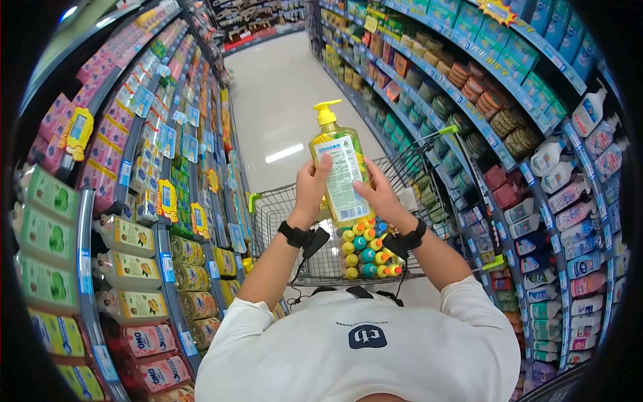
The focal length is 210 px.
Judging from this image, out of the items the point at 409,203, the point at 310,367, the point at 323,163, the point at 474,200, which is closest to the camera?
the point at 310,367

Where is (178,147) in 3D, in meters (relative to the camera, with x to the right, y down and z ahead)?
(-0.755, -0.275, 0.870)

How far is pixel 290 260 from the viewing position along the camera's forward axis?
0.394 meters

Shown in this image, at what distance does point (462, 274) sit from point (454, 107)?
96.7 centimetres

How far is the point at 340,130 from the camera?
0.361 meters

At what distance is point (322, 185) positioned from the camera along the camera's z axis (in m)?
0.370

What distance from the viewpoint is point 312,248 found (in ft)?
1.378

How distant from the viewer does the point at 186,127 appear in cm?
98.0

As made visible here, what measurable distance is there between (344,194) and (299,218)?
0.094 m

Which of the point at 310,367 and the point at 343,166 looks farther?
the point at 343,166

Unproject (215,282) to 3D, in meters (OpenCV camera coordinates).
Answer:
(-0.460, 0.363, 0.755)

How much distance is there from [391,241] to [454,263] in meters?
0.152

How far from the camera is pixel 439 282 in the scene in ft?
1.219

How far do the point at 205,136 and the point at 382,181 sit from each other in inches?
52.21

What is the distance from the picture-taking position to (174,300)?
45.9cm

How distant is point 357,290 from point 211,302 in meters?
0.579

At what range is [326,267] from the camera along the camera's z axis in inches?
69.51

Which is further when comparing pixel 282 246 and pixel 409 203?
pixel 409 203

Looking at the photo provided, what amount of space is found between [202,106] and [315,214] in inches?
60.01

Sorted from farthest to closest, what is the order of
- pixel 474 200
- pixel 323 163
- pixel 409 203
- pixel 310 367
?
pixel 474 200 → pixel 409 203 → pixel 323 163 → pixel 310 367

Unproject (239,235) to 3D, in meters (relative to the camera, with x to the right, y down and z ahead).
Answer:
(-0.523, 0.233, 1.224)

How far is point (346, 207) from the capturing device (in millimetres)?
387

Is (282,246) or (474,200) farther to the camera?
(474,200)
